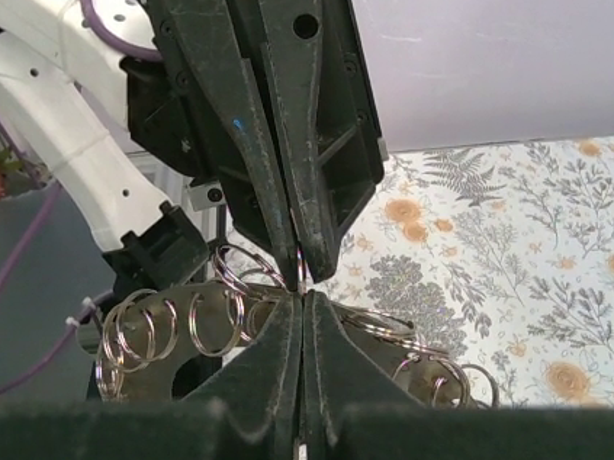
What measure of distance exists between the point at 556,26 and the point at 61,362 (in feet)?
2.44

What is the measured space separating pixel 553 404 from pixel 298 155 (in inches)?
18.80

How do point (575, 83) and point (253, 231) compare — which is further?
point (575, 83)

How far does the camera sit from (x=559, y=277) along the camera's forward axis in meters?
0.64

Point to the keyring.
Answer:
(196, 338)

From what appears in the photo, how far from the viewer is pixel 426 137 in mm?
872

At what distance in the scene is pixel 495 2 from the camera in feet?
2.41

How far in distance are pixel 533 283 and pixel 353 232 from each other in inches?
8.51

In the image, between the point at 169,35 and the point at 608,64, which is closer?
the point at 169,35

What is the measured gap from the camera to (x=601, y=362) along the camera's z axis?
0.56m

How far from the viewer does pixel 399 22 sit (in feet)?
2.44

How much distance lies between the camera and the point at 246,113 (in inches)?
6.60

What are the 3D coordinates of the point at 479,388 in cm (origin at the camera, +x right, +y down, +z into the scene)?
(16.6, 15.2, 54.7)

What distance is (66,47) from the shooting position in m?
0.36

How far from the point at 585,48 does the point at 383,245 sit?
16.43 inches

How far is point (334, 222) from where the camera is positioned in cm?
16.2

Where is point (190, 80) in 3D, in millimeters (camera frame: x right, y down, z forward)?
(-39, -51, 193)

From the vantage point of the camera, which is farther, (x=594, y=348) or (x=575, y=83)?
(x=575, y=83)
